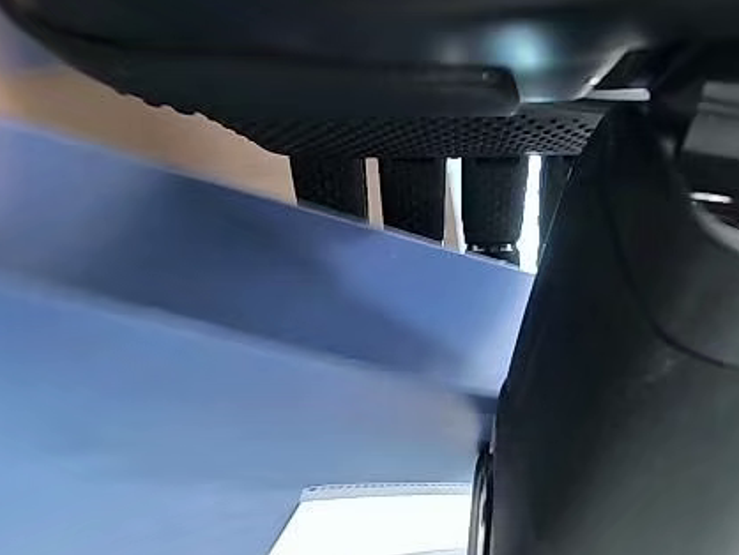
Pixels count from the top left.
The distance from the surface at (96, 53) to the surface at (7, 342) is 5.0 centimetres.
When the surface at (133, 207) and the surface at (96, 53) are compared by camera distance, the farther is the surface at (133, 207).
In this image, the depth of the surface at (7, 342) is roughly 8.9 centimetres.
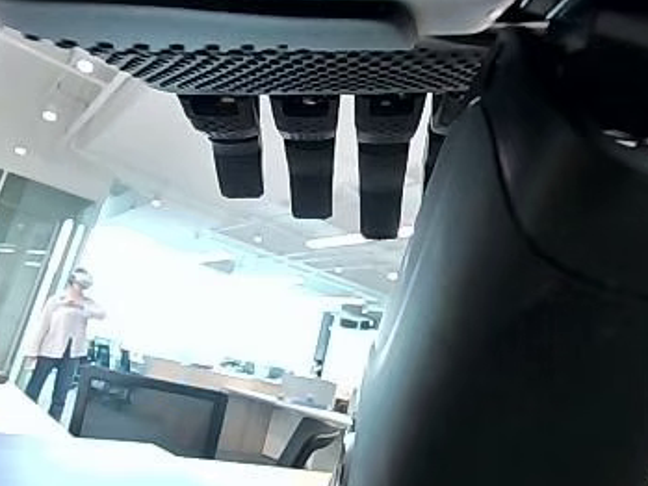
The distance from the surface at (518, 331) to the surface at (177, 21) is 5.5 centimetres.
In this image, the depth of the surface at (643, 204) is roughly 5.6 centimetres.
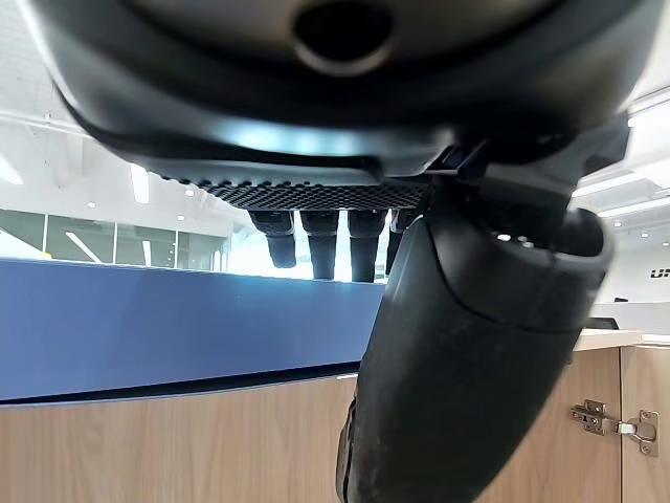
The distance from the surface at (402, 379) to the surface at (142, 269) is 8.2 centimetres.
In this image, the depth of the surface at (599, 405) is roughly 47.2 centimetres.
